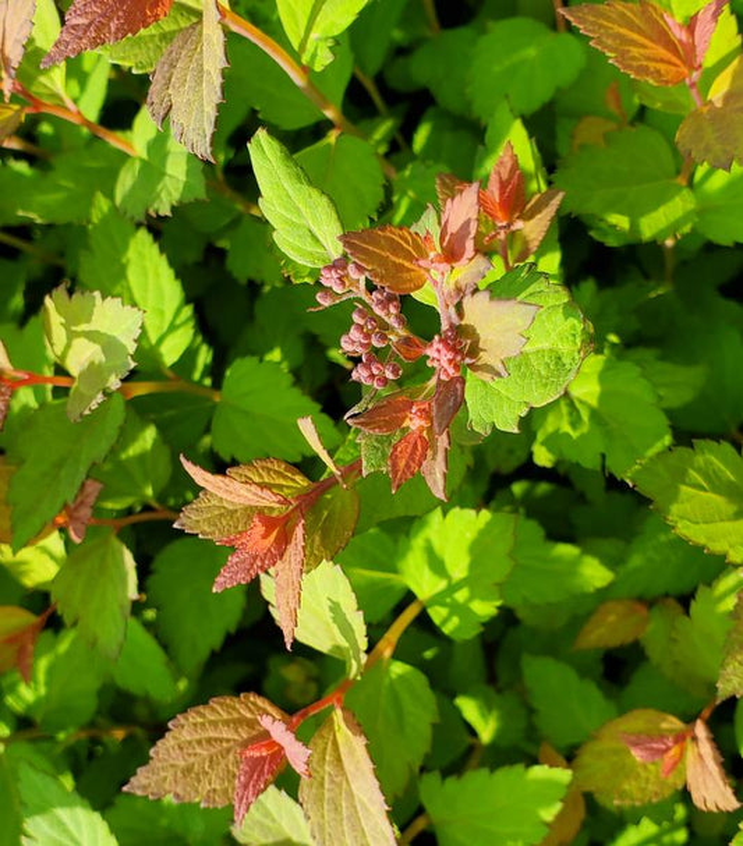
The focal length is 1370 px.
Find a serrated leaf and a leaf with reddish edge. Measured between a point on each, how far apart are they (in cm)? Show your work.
Serrated leaf: at (534, 357), depth ~ 26.4 cm
Leaf with reddish edge: at (204, 751), depth ~ 29.5 cm
Difference across the image ~ 10.7 cm
Depth difference = 29.5 - 26.4 = 3.1 cm
Straight-line distance = sqrt(difference across the image**2 + depth difference**2) = sqrt(10.7**2 + 3.1**2) = 11.1 cm
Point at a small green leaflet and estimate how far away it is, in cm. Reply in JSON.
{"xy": [57, 462], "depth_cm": 32.3}
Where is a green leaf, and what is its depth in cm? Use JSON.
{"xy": [138, 283], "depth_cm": 34.5}
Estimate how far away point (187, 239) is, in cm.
38.6
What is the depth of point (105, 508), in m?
0.355
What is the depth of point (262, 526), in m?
0.275
